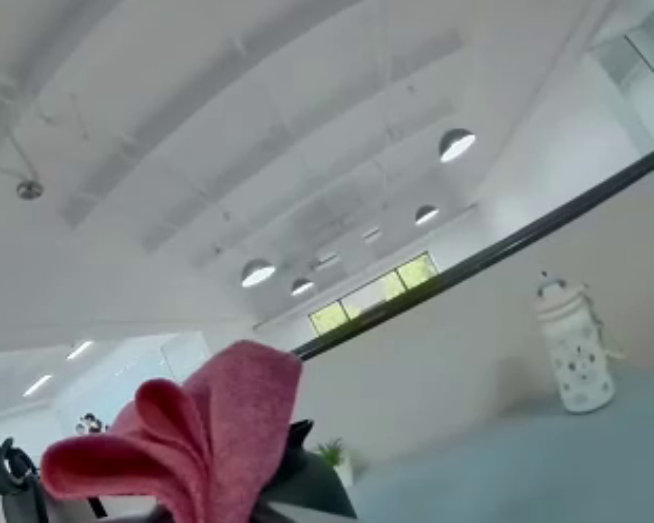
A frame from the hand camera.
Query: Let me know the depth of point (437, 437).
Result: I'd estimate 0.52 meters.
Query: Between point (1, 106) and point (439, 378), which is further from where the shot was taken?
Result: Point (1, 106).
Query: How much larger is the depth of point (138, 370) than that of point (340, 74)?
Result: Looks like 0.86 meters.
